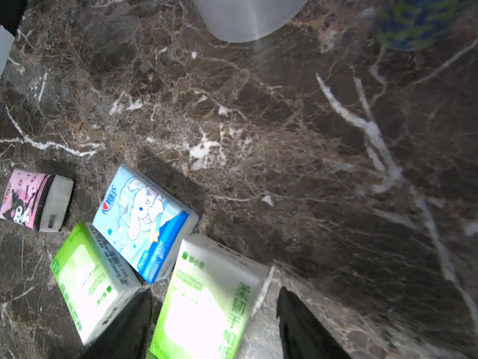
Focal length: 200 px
(1) If your gaze crosses the photo side to side and lands on the pink pack at <33, 201> later than the blue cartoon-dog pack at <142, 217>, which edge is it heading toward, right or left?
a) left
b) right
Solution: a)
(2) If the pink pack at <33, 201> is handed over to where the green-and-white tissue pack at <205, 310> sits, which way does it travel in the image, right or left?
a) left
b) right
Solution: b)
(3) Working up from the photo's lower edge, would the green-and-white tissue pack at <205, 310> be met sooner than the pink pack at <33, 201>?
a) no
b) yes
Solution: b)
(4) When rendering a z-buffer whose values increase with distance from the camera, which has the larger value, the pink pack at <33, 201> or the green-and-white tissue pack at <205, 310>?
a) the pink pack
b) the green-and-white tissue pack
Solution: a)
